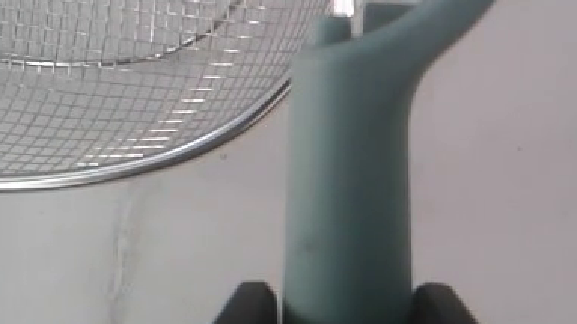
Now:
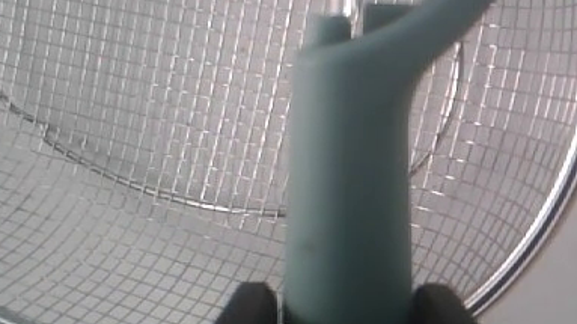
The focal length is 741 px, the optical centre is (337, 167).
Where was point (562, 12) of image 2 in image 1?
out of view
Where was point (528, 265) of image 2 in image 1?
hidden
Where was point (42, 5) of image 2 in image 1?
out of view
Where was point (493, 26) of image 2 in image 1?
out of view
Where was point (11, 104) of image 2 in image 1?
out of view
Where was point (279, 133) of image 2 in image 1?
out of view
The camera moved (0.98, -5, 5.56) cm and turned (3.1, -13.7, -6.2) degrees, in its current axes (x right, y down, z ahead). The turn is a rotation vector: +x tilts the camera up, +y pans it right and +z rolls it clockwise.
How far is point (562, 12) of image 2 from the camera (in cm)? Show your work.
Same point in image 1: out of view, so can't triangulate
Depth by eye ≈ 23.6 cm
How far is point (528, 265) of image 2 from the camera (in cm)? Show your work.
Same point in image 1: hidden, so can't triangulate
Depth by eye ≈ 19.2 cm
